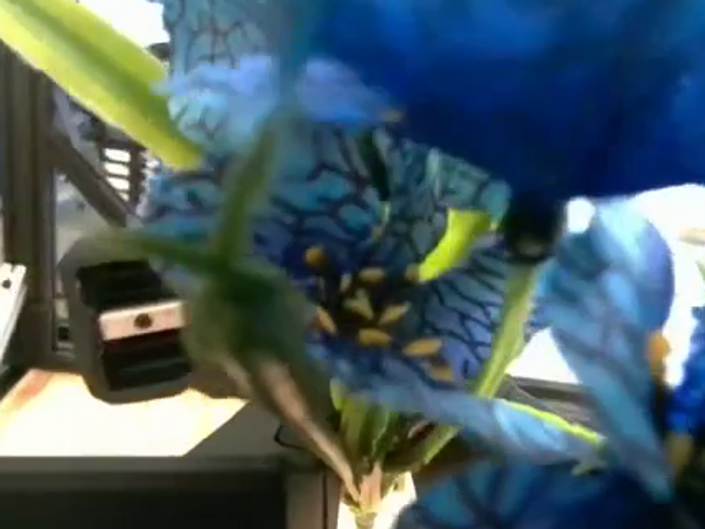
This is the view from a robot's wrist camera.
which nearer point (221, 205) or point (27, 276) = point (221, 205)
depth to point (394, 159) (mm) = 77
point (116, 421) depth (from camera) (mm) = 463
